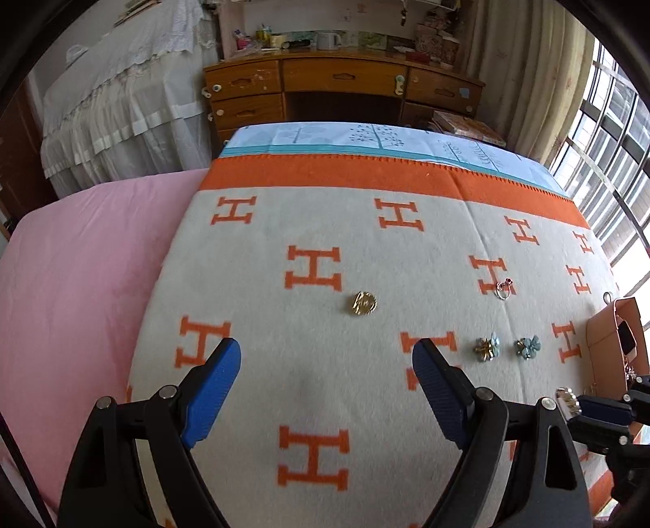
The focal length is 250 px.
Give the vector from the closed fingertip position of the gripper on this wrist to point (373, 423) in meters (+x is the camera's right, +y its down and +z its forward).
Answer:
(0.033, 0.062, 0.011)

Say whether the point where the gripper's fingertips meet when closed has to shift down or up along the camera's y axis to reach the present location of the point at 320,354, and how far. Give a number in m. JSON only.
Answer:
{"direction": "down", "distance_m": 0.021}

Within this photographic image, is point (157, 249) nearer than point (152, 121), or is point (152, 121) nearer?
point (157, 249)

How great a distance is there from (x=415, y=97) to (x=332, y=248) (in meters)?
0.961

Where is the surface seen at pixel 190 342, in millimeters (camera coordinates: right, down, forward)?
(-105, 53, 172)

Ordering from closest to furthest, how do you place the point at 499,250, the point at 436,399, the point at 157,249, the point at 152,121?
the point at 436,399, the point at 499,250, the point at 157,249, the point at 152,121

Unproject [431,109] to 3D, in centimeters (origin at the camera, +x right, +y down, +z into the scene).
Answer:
(44.4, -68.2, 79.0)

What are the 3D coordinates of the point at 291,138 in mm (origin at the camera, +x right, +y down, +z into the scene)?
(-50, -211, 342)

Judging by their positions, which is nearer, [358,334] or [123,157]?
[358,334]

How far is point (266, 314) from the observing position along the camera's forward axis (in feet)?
0.610

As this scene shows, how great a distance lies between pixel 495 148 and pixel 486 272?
0.361 m

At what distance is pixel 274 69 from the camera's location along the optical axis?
722mm

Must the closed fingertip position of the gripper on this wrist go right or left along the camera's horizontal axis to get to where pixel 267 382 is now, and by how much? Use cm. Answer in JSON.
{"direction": "left", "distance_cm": 3.8}

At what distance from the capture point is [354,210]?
246mm

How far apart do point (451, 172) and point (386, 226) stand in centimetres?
16.4

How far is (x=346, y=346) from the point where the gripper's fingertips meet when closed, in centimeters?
4.7

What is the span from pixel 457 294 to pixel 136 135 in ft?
4.512

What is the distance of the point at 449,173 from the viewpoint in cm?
29.3

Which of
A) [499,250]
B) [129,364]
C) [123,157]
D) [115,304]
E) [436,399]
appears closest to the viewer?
[436,399]

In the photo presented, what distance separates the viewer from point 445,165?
30.0 cm

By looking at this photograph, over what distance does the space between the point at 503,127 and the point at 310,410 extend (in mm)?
1106

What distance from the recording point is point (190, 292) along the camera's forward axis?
0.644 feet

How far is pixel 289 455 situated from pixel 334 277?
0.459 ft

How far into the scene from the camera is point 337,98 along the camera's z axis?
90.4cm

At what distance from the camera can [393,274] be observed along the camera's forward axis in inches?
8.03

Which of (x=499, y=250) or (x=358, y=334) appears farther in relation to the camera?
(x=499, y=250)

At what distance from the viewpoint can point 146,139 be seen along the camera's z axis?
83.6 centimetres
